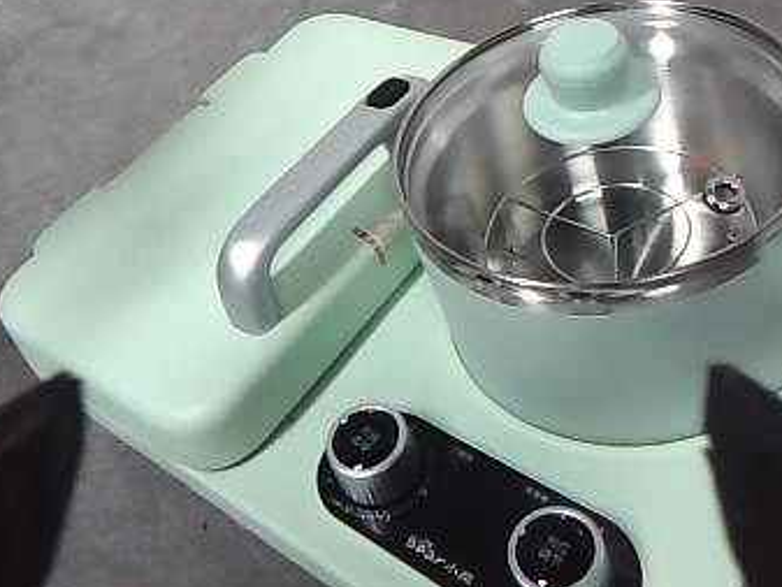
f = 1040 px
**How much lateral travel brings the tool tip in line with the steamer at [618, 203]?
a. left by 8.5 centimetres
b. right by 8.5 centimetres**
b

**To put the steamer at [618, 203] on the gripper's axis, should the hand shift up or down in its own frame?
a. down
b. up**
a

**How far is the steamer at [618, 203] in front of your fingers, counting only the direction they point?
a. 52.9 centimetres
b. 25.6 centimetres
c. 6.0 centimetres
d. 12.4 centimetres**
b

